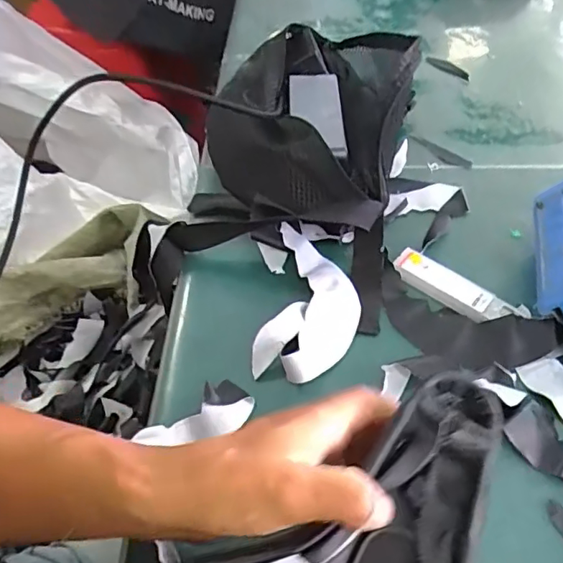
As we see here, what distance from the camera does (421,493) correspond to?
0.25 meters

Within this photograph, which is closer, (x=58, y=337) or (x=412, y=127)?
(x=412, y=127)

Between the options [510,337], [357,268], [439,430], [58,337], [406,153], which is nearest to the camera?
[439,430]

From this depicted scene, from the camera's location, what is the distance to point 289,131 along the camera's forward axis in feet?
1.44

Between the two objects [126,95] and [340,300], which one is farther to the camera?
[126,95]

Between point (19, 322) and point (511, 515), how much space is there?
0.77 meters

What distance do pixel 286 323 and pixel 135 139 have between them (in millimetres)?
895

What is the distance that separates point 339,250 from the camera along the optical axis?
444mm

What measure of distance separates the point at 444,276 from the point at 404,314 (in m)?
0.05

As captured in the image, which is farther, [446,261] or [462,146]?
[462,146]

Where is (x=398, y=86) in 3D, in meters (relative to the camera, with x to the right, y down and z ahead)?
(0.095, -0.158, 0.426)

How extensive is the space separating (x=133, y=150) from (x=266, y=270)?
86.2 cm

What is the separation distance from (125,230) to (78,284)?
11.2 cm

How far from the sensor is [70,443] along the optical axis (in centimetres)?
26.7

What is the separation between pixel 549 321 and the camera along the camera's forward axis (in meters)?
0.37

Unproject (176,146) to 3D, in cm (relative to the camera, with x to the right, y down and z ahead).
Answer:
(-21.5, -28.0, 113.3)

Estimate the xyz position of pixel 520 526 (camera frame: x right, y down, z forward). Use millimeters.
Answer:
(138, 141, 296)

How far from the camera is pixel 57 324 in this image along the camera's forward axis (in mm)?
907

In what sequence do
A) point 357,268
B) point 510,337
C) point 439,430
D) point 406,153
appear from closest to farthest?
point 439,430
point 510,337
point 357,268
point 406,153

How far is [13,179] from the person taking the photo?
1040 millimetres

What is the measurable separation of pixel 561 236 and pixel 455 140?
19.0 centimetres

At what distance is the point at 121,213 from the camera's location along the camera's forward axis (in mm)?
882

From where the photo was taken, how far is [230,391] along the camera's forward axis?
0.36 meters
